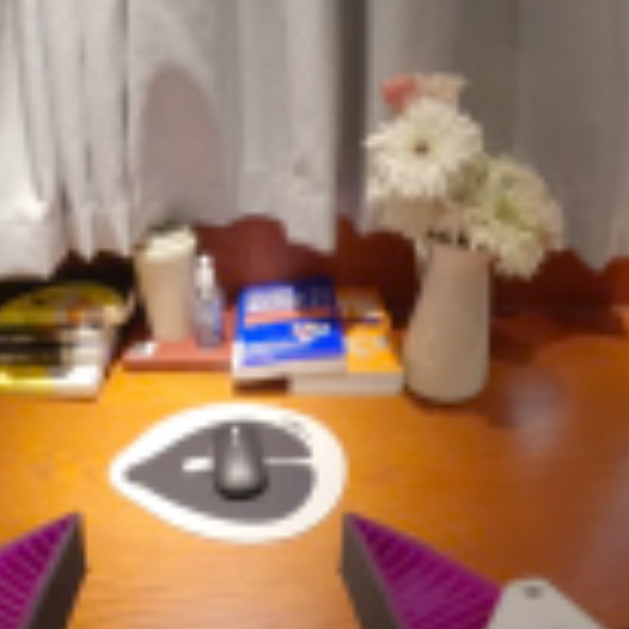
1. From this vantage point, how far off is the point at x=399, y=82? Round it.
Looks like 54 centimeters.
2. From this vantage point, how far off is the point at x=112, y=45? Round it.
Looks like 50 centimeters.
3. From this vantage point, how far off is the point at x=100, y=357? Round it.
Looks like 69 centimeters.
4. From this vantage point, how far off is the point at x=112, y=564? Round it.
Looks like 46 centimeters.
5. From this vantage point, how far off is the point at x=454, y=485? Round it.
Looks like 57 centimeters.
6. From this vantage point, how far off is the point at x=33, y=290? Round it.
Looks like 75 centimeters.
